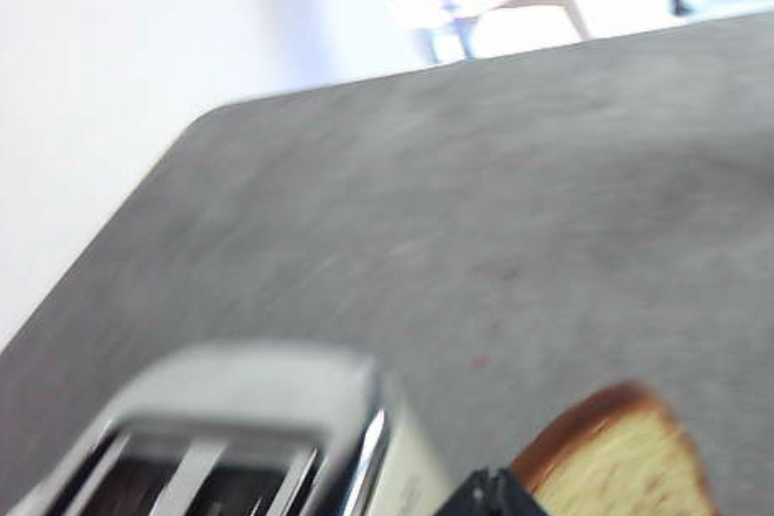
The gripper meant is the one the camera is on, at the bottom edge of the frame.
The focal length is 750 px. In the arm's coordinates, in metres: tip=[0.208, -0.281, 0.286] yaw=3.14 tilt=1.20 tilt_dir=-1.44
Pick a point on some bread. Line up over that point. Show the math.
Bread: at (626, 492)
Going straight down, the gripper lands: below the image
Gap right in the image ~ 0.003 m
Gap up in the image ~ 0.116 m
Image right, in the arm's axes = (cos(yaw), sin(yaw)) = (cos(3.14), sin(3.14)) = (-1.000, 0.002)
Image up, in the arm's axes = (-sin(yaw), cos(yaw)) = (-0.002, -1.000)
Move = gap right * image right + gap up * image up = 0.003 * (-1.000, 0.002) + 0.116 * (-0.002, -1.000) = (-0.003, -0.116) m
Target = tip + move = (0.208, -0.281) + (-0.003, -0.116) = (0.205, -0.397) m
Length of the move = sqrt((-0.003)**2 + (-0.116)**2) = 0.116 m
Lined up before the move (within 0.02 m)? 0.116 >= 0.02, so no
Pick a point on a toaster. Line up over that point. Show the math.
Toaster: at (200, 492)
Going straight down, the gripper lands: below the image
Gap right in the image ~ -0.148 m
Gap up in the image ~ 0.095 m
Image right, in the arm's axes = (cos(yaw), sin(yaw)) = (cos(3.14), sin(3.14)) = (-1.000, 0.002)
Image up, in the arm's axes = (-sin(yaw), cos(yaw)) = (-0.002, -1.000)
Move = gap right * image right + gap up * image up = -0.148 * (-1.000, 0.002) + 0.095 * (-0.002, -1.000) = (0.148, -0.095) m
Target = tip + move = (0.208, -0.281) + (0.148, -0.095) = (0.356, -0.376) m
Length of the move = sqrt(0.148**2 + (-0.095)**2) = 0.176 m
Lined up before the move (within 0.02 m)? 0.176 >= 0.02, so no
